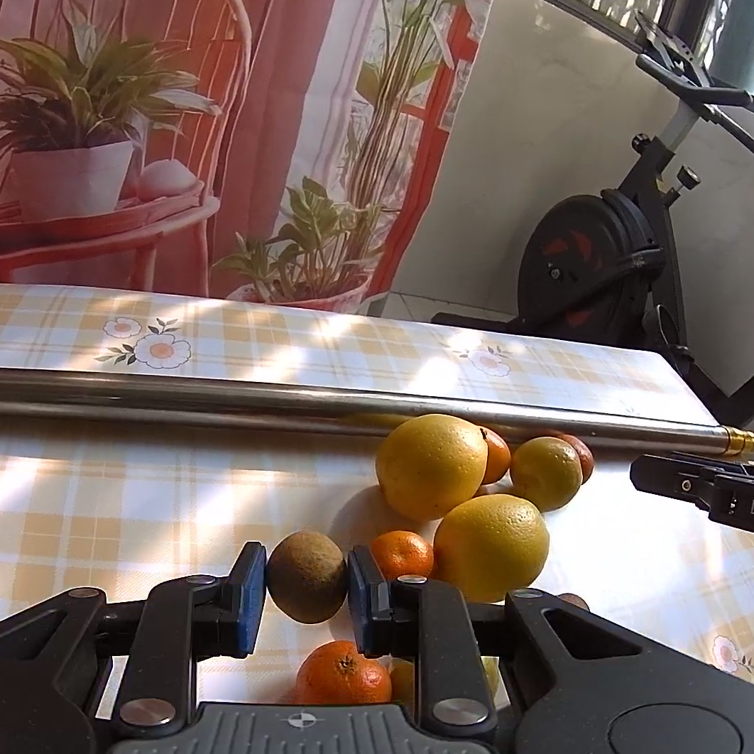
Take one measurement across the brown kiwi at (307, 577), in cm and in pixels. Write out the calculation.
Actual span ≈ 2.5 cm
Endpoints: (307, 531), (307, 623)
Span in the image = 623 − 531 = 92 px
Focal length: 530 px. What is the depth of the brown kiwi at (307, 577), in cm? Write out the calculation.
Distance from the camera = focal length × actual span / span in the image = 530 × 2.5 / 92 = 14.4 cm
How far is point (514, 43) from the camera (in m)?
1.009
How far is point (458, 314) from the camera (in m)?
1.507
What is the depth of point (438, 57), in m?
0.700
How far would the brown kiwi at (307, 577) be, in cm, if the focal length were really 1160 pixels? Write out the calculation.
Distance from the camera = focal length × actual span / span in the image = 1160 × 2.5 / 92 = 31.5 cm
